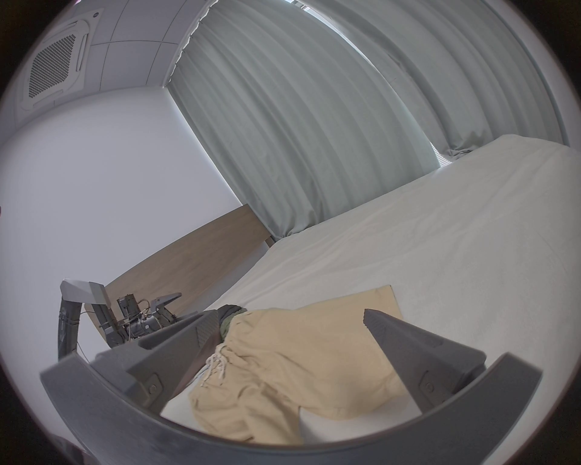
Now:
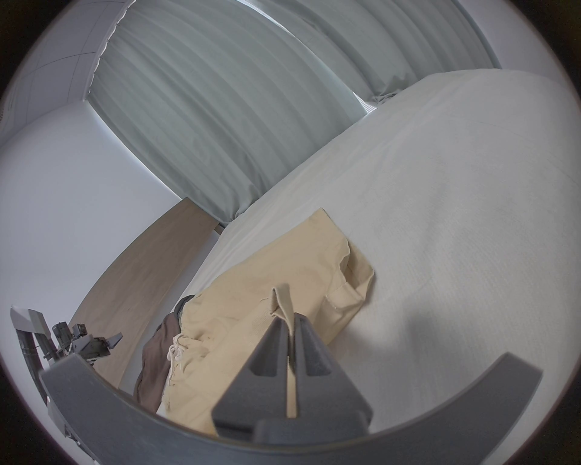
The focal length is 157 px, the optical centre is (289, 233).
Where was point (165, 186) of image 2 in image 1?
[229, 188]
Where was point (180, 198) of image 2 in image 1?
[240, 203]
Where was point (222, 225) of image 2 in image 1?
[274, 239]
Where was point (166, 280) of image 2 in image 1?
[211, 277]
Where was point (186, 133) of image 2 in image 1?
[260, 146]
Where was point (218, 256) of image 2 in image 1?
[267, 274]
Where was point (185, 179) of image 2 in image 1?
[249, 188]
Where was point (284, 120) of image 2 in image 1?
[358, 157]
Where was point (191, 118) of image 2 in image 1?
[268, 134]
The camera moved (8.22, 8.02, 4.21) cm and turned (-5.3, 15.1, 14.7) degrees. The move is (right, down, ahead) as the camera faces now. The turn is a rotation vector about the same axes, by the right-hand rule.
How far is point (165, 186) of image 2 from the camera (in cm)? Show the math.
Same point in image 1: (229, 188)
Lens distortion: too large to triangulate
Estimated depth ≈ 118.3 cm
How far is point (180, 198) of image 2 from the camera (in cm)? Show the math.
Same point in image 1: (240, 203)
Lens distortion: too large to triangulate
Estimated depth ≈ 124.7 cm
